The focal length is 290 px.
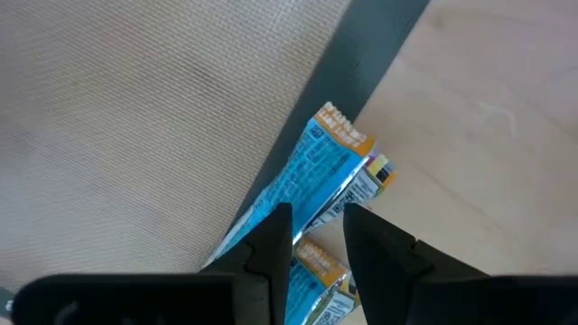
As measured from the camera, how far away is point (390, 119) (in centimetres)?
13.4

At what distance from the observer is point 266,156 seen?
0.14 m

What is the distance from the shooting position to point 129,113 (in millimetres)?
141

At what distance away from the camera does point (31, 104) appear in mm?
143

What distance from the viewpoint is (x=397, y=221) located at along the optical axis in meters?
0.15

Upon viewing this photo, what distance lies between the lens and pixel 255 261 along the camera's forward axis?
0.06 m

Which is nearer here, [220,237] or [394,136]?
[394,136]

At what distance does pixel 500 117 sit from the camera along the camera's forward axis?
0.13m

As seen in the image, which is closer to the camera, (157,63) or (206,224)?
(157,63)

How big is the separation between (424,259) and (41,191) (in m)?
0.19

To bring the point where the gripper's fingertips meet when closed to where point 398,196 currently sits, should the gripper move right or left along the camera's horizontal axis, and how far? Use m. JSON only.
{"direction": "right", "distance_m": 0.044}

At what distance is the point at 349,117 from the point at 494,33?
2.66 inches

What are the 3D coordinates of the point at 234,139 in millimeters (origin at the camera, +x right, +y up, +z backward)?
(-27, 12, -142)

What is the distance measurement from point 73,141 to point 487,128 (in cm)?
20.1

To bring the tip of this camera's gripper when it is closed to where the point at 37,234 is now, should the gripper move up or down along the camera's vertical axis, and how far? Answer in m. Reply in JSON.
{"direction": "down", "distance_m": 0.022}

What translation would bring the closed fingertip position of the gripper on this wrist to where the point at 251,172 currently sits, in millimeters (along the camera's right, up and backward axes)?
(-30, 14, -38)

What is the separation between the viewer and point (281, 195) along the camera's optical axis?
0.431 feet

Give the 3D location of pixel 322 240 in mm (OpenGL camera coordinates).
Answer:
(18, -41, -157)

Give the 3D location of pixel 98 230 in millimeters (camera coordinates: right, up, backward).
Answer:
(-108, -38, -164)

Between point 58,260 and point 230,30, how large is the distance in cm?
16.8

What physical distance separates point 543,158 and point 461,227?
49mm

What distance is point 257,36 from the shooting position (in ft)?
0.41

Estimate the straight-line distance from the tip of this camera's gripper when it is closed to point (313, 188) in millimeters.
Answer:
17

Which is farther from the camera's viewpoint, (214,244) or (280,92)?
(214,244)

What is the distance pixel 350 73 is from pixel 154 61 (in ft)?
0.29
